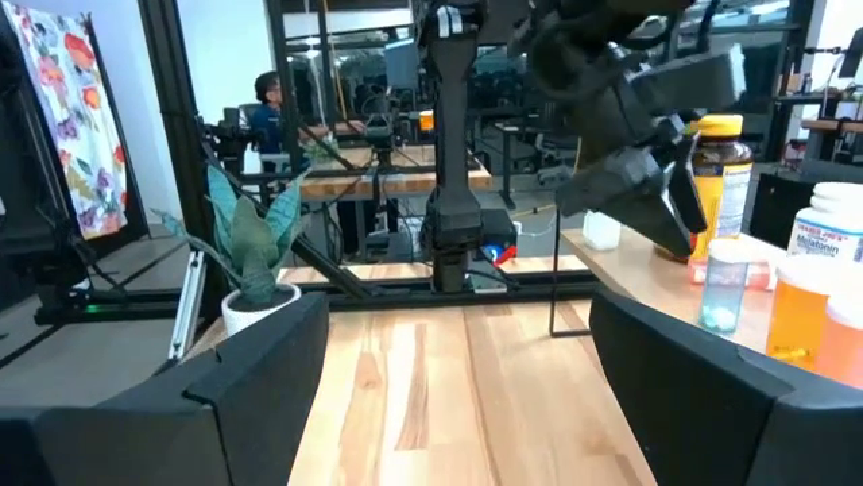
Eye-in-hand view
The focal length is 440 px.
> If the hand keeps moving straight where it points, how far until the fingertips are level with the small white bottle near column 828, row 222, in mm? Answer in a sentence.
The approach-axis offset between the TCP and the small white bottle near column 828, row 222 is 231 millimetres.
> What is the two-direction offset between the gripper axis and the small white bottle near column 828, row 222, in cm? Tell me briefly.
Go 30.5 centimetres right and 5.1 centimetres down.
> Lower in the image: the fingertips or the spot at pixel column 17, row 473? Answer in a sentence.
The spot at pixel column 17, row 473 is lower in the image.
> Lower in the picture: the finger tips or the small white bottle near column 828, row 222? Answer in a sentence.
The finger tips are lower in the picture.
